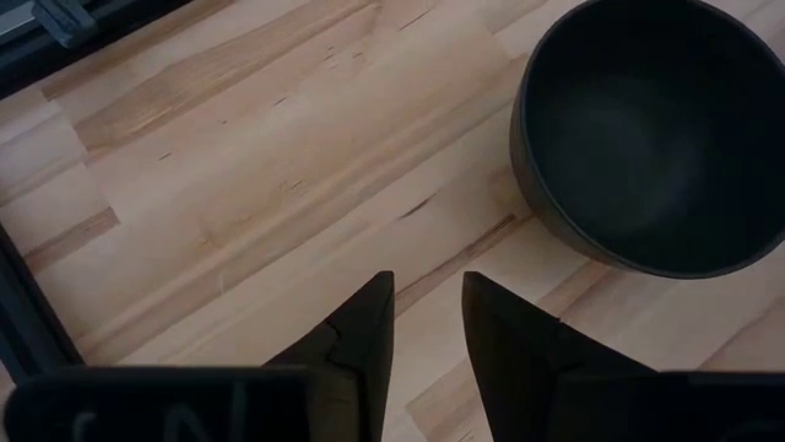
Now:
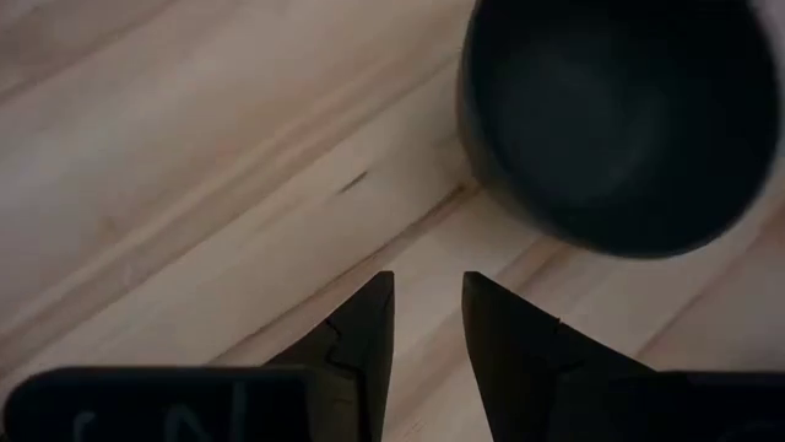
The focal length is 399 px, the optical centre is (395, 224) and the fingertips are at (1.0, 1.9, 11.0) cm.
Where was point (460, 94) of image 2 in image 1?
[513, 132]
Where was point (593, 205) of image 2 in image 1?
[638, 233]
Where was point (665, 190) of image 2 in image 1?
[706, 219]
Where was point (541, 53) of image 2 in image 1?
[586, 97]
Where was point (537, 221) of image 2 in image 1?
[583, 245]
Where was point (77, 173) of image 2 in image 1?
[185, 196]
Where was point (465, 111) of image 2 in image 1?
[518, 147]
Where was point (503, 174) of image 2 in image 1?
[551, 202]
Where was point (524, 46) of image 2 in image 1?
[571, 91]
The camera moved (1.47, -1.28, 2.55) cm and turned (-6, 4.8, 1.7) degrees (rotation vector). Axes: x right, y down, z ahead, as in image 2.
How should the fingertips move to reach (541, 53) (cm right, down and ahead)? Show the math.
Match in image 1: (586, 97)
Lens distortion: small
Corrected for the turn = (586, 97) rotated by (6, -4.8, -1.7) degrees = (549, 50)
Shift in x = 549 - 541 = 8 px, too small to triangulate
Estimated depth ~ 21.4 cm
Right of the camera = (x - centre x) * depth / focal length = (541 - 395) * 21.4 / 399 = 7.8 cm
Down from the camera = (y - centre y) * depth / focal length = (53 - 224) * 21.4 / 399 = -9.2 cm
Offset = (right, down, depth) - fingertips = (7.8, -9.2, 21.4) - (1.0, 1.9, 11.0) = (6.8, -11.1, 10.4) cm
Would the fingertips close on that exact spot? no
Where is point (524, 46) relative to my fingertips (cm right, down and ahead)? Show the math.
Match in image 1: (571, 91)
Lens distortion: small, but the point shifts too little to triangulate reliably
Estimated depth ~ 20.9 cm
Right of the camera ~ 6.8 cm
Down from the camera ~ -9.5 cm
Offset = (right, down, depth) - fingertips = (6.8, -9.5, 20.9) - (1.0, 1.9, 11.0) = (5.8, -11.4, 9.9) cm
Would the fingertips close on that exact spot? no
